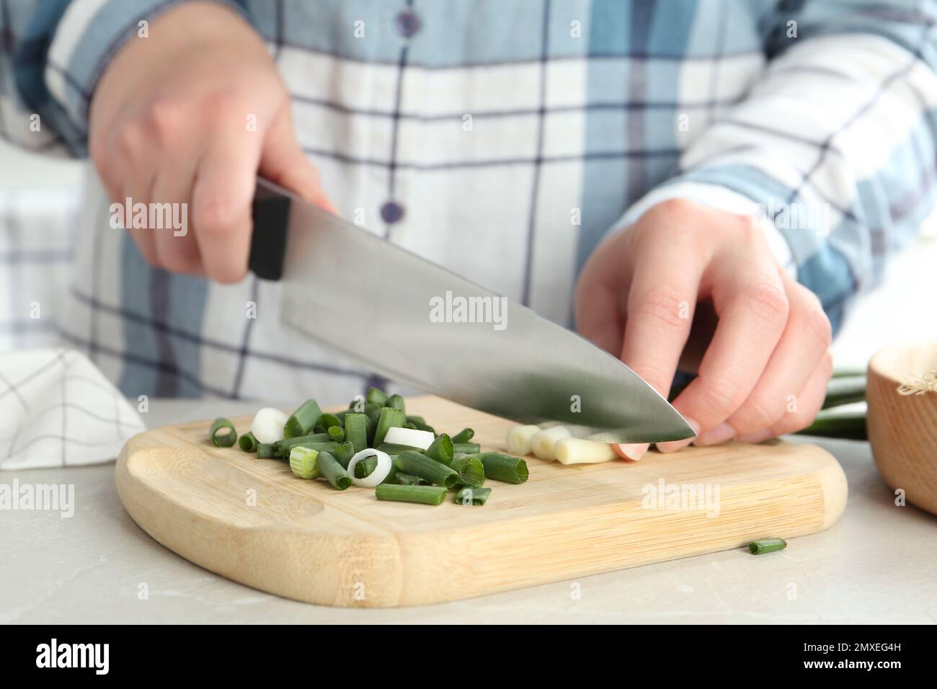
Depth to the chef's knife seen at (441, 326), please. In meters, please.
0.680
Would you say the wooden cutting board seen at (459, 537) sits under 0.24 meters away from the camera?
no
